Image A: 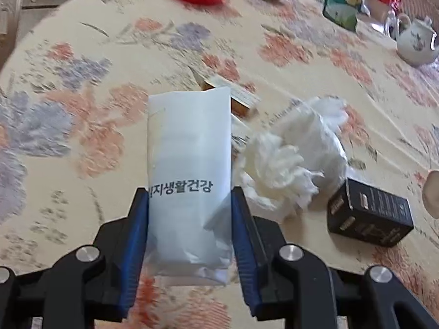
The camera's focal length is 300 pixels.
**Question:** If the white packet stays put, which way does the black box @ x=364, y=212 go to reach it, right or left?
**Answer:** left

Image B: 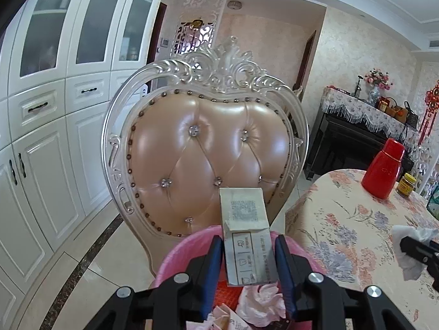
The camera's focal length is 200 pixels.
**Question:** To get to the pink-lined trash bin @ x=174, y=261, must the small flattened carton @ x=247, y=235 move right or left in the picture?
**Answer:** left

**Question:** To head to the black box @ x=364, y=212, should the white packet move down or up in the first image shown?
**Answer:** down

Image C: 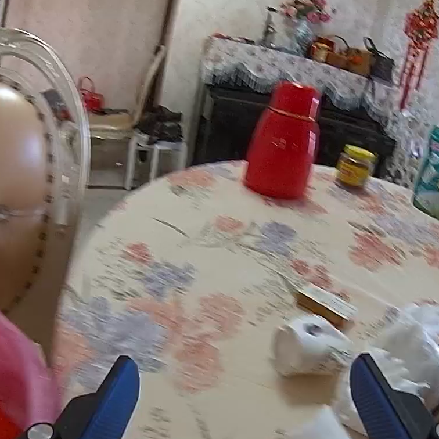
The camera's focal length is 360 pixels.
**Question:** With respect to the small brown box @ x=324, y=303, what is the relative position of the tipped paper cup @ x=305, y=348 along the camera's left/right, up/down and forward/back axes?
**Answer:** left 4.2 cm, then down 2.6 cm, then back 11.5 cm

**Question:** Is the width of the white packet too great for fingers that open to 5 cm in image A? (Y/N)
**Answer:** N

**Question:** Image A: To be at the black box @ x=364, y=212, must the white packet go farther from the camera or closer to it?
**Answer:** farther

